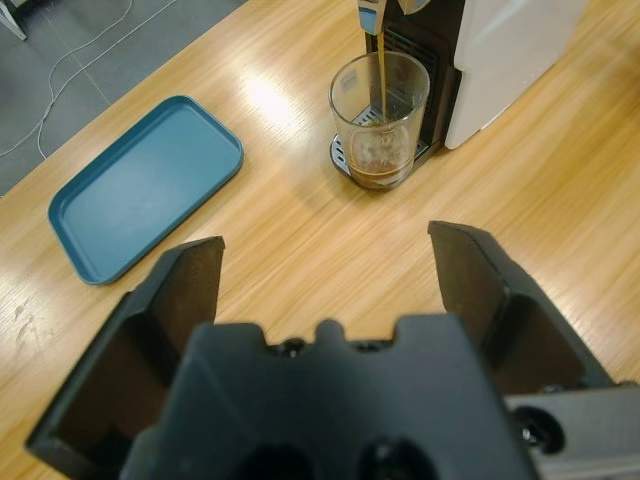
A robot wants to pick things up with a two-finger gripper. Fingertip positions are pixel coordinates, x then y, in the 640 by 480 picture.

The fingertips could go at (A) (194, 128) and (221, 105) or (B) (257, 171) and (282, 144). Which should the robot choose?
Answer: A

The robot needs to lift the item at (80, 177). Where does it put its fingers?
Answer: [[123, 129], [132, 154]]

